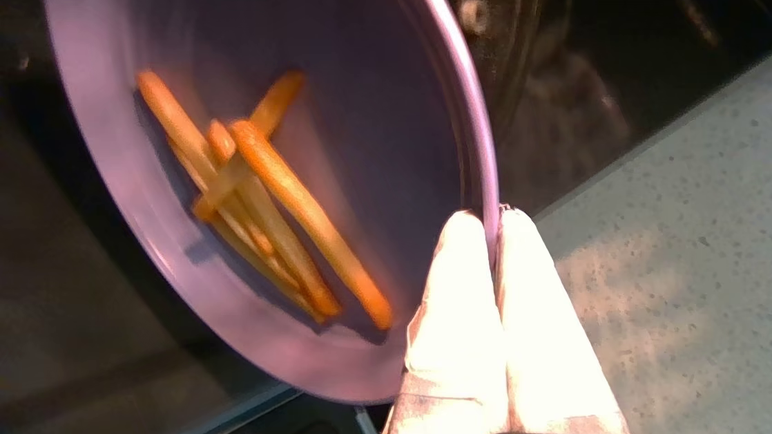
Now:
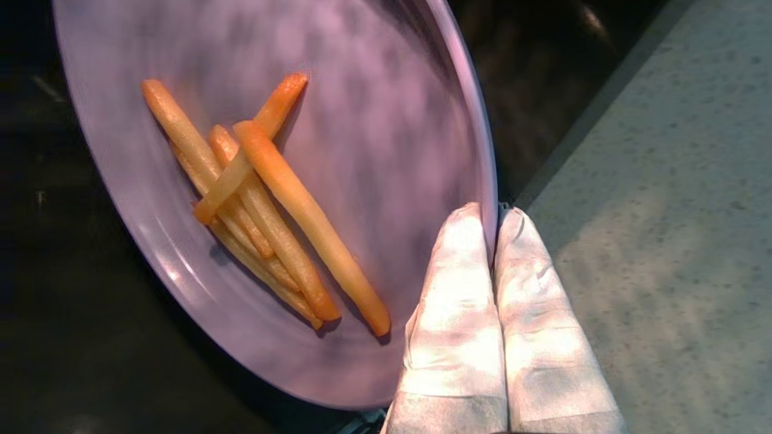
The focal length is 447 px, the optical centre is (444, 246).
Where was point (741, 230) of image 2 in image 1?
[701, 262]
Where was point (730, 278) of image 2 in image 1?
[680, 300]
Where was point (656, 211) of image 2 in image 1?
[636, 228]
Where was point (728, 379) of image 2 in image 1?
[654, 384]
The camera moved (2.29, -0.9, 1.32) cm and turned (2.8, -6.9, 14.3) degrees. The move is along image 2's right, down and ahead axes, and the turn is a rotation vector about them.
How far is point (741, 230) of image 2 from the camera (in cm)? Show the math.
In image 1: (701, 262)
Lens distortion: small
With the camera's turn undone = (701, 262) rotated by (-2.8, 6.9, -14.3) degrees = (776, 210)
Disparity in x = 776 − 741 = 35 px
Pixels from centre = 776 − 444 = 332 px
Depth = (focal length × move right − pixels from centre × move ahead) ÷ disparity = (447 × 2.29 − 332 × 1.32) ÷ 35 = (1023.63 − 438.24) ÷ 35 = 585.39 ÷ 35 = 16.7 cm
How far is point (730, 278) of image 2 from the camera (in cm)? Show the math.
In image 1: (680, 300)
Lens distortion: small
With the camera's turn undone = (680, 300) rotated by (-2.8, 6.9, -14.3) degrees = (764, 255)
Disparity in x = 764 − 730 = 34 px
Pixels from centre = 764 − 444 = 320 px
Depth = (focal length × move right − pixels from centre × move ahead) ÷ disparity = (447 × 2.29 − 320 × 1.32) ÷ 34 = (1023.63 − 422.4) ÷ 34 = 601.23 ÷ 34 = 17.7 cm
